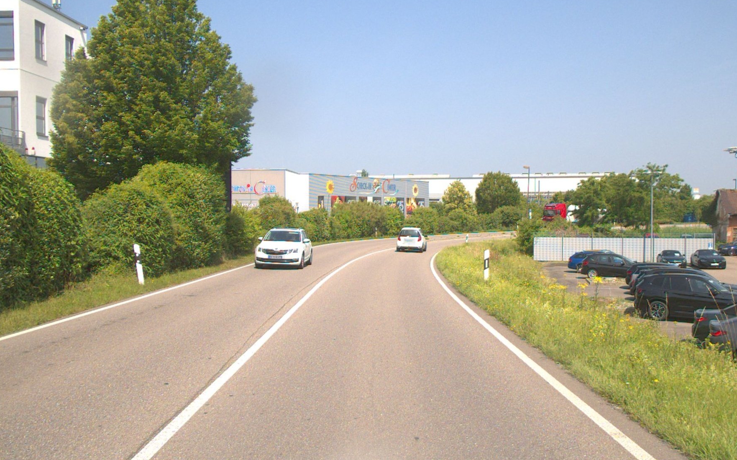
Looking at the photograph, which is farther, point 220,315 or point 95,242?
point 95,242

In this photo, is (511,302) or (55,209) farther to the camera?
(55,209)

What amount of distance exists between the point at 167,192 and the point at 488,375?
56.3 ft

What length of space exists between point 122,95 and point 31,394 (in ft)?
63.1

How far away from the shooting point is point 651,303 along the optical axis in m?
25.6

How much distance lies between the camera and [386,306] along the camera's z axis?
13772 millimetres

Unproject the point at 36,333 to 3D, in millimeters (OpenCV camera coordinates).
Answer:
(-4804, 1431, 9906)

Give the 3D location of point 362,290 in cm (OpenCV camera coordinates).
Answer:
(-14, 148, 1717)

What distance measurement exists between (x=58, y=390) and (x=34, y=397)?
0.35 meters

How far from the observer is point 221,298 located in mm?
14984

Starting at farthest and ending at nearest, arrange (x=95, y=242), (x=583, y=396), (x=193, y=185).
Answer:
(x=193, y=185) → (x=95, y=242) → (x=583, y=396)

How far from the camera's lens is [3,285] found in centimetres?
1144

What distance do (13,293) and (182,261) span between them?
9.75 m

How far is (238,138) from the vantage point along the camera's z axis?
26.9 m

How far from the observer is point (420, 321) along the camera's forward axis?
1163 cm

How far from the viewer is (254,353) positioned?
8417 mm

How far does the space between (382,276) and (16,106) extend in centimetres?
2662

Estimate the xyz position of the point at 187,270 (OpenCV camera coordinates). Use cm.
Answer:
(-600, 127, 2254)

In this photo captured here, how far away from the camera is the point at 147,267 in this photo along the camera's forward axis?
740 inches

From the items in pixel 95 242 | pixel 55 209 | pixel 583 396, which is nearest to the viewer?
pixel 583 396

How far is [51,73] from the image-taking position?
134ft

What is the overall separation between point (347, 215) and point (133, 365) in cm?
5519
